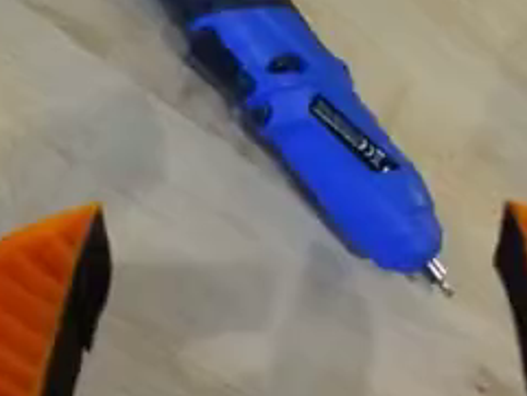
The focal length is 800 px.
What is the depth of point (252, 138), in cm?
38.5
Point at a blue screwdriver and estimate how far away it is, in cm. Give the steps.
Position in the image: (283, 82)
Opposite edges: (252, 134), (339, 61)
Span in pixels = √((339 - 252)² + (134 - 61)²) = 114 px
True span ≈ 5.2 cm
Distance from the camera = focal length × true span / span in pixels = 800 × 5.2 / 114 = 36.5 cm
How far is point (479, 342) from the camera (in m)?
0.42
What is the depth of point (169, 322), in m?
0.36
